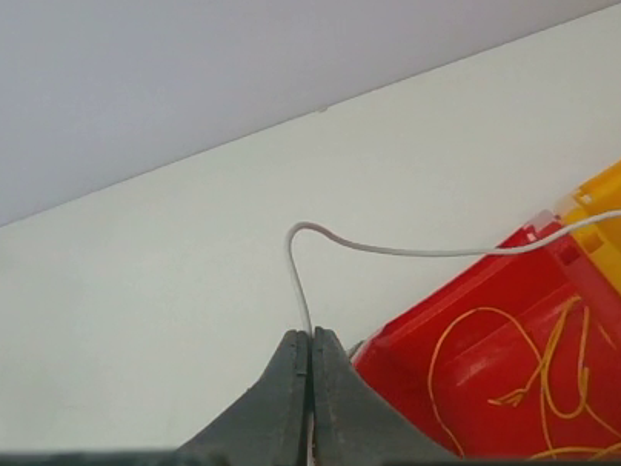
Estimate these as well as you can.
The z-distance from the camera to the spot at pixel x=220, y=25 is 44.0 cm.
The spot at pixel x=484, y=88 lies at a distance from the spot at pixel x=220, y=25 of about 19.1 cm.
Seen from the camera, the spot at pixel x=128, y=34 lies at a depth of 46.6 cm.
The spot at pixel x=572, y=436 and the spot at pixel x=606, y=222 sit about 9.9 cm from each other.
